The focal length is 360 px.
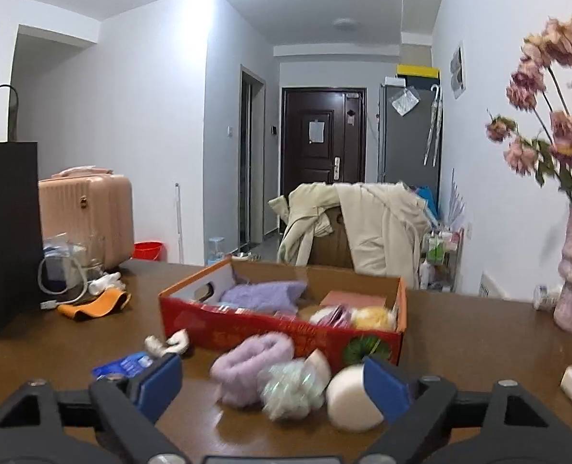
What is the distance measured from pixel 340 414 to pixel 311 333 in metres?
0.116

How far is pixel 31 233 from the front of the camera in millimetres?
594

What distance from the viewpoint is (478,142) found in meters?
1.635

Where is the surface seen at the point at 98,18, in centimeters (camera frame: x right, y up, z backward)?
(-191.2, 233.2, -289.7)

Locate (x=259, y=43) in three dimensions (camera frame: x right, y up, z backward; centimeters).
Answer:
(-30.0, 230.9, -392.2)

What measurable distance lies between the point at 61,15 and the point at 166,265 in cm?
330.7

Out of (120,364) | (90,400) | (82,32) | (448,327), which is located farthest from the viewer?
(82,32)

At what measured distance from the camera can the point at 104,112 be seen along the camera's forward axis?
10.117 feet

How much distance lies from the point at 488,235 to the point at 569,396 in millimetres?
1263

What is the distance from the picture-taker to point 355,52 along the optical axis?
164.44 inches

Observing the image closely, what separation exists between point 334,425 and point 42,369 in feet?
1.239

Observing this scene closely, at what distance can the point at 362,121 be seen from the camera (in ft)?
15.005

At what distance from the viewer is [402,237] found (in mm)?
1180

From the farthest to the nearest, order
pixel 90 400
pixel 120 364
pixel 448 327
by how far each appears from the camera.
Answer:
pixel 448 327 > pixel 120 364 > pixel 90 400

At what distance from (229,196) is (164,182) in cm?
72.8

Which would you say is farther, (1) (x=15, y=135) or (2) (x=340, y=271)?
(1) (x=15, y=135)

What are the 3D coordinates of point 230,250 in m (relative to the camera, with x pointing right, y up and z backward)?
(-0.569, -0.181, -3.639)

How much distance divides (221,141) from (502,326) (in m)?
3.054

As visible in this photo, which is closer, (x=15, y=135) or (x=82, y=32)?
(x=82, y=32)

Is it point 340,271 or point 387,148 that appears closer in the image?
point 340,271

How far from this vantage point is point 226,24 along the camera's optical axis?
3033mm

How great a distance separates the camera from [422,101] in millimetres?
2790

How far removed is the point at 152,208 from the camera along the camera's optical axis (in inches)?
122.57
